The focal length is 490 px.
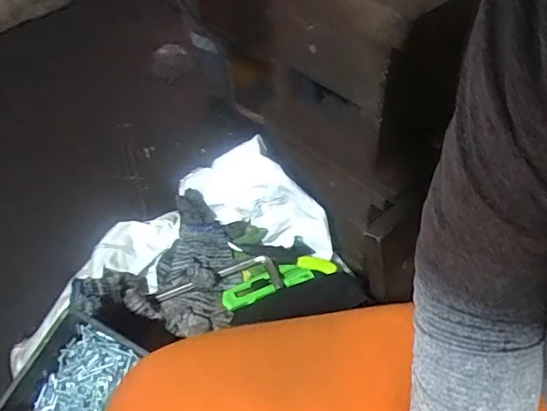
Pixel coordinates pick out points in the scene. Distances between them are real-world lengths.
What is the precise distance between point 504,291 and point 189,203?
0.461 m

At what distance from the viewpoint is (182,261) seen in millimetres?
651

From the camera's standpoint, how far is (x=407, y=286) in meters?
0.635

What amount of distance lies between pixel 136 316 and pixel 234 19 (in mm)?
457

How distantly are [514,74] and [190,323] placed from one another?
501mm

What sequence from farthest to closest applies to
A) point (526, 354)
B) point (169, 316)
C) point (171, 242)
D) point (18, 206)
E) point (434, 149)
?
1. point (18, 206)
2. point (171, 242)
3. point (169, 316)
4. point (434, 149)
5. point (526, 354)

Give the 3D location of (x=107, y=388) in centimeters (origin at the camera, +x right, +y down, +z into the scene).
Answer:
(-17.8, 19.6, 53.2)

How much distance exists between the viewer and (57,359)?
1.795 ft

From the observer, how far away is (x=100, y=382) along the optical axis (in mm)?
535

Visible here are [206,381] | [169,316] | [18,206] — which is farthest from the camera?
[18,206]

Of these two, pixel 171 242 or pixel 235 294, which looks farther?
pixel 171 242

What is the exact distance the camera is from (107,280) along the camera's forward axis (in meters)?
0.631

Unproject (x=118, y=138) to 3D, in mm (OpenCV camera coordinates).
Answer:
(-410, -178, 1317)

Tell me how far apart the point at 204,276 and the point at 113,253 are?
0.123 meters

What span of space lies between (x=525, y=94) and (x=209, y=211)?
519 millimetres

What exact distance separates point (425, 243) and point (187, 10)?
24.01 inches

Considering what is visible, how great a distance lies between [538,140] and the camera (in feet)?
0.632

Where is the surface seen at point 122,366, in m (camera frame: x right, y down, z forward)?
(-0.163, 0.174, 0.537)

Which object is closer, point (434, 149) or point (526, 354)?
point (526, 354)

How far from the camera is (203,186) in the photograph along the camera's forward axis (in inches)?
26.48

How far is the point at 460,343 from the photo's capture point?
0.311m

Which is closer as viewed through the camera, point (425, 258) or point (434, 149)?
point (425, 258)

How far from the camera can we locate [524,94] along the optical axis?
7.33 inches
